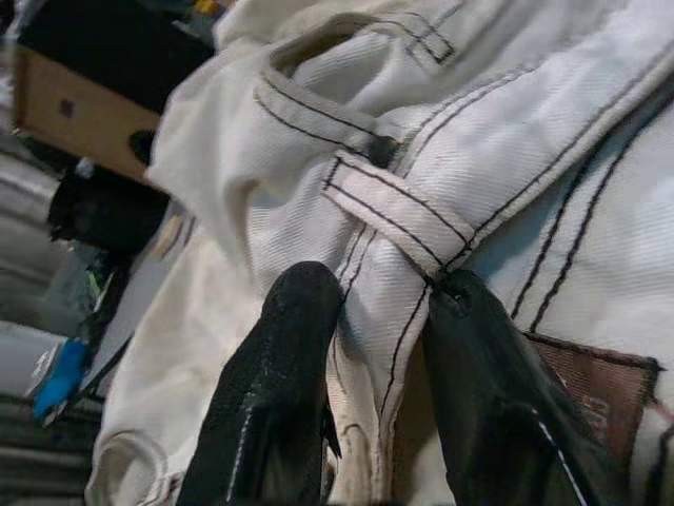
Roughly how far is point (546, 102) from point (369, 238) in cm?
5.0

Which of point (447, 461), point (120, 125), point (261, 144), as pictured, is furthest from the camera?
point (120, 125)

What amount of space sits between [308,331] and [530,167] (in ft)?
0.20

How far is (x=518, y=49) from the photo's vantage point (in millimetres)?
116

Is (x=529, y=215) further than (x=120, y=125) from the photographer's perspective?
No

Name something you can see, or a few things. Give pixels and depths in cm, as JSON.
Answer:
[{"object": "stitched waistband", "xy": [507, 137], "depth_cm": 9.2}]

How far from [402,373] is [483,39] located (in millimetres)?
94

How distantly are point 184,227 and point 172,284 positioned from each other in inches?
18.97

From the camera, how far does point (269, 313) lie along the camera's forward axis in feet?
0.25

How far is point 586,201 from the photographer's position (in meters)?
0.10

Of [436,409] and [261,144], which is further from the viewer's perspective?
[261,144]

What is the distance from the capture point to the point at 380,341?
0.09m

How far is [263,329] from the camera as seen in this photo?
2.86 inches

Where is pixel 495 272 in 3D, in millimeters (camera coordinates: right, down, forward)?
(37, 4, 101)

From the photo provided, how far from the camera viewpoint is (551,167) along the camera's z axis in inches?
3.71

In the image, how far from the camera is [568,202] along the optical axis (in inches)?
3.83

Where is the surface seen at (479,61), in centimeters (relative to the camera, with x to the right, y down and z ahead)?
(3.9, -5.4, 11.9)

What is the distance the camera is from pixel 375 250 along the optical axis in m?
0.09
